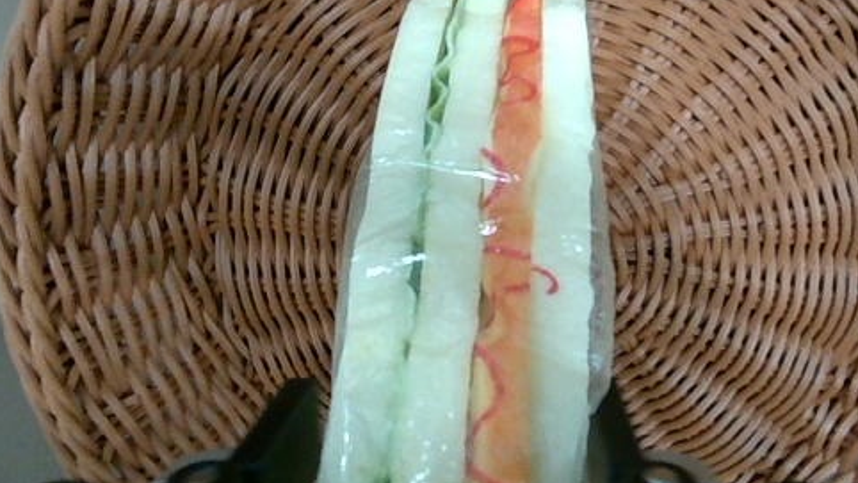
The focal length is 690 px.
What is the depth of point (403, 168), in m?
0.15
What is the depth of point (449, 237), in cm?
14.1
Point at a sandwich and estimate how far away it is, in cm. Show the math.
Position in the image: (467, 339)
Edge pixels: (348, 276), (611, 312)
Span in the image = √((611 - 348)² + (312 - 276)²) = 265 px
True span ≈ 5.3 cm
Depth = focal length × true span / span in the image = 690 × 5.3 / 265 = 13.8 cm
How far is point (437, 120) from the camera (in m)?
0.16
